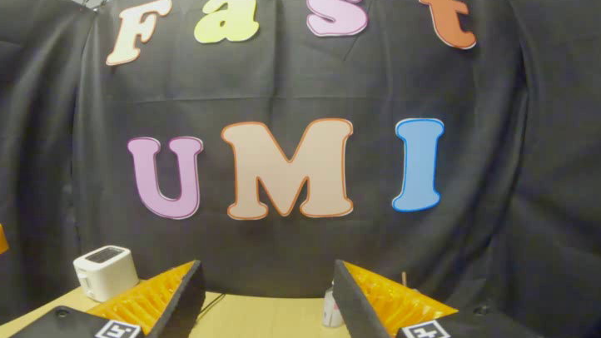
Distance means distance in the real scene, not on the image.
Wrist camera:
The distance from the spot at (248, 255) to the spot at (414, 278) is 59.0 centimetres.
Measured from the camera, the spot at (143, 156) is 78.7 centimetres away.
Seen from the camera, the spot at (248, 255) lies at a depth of 81.4 centimetres.
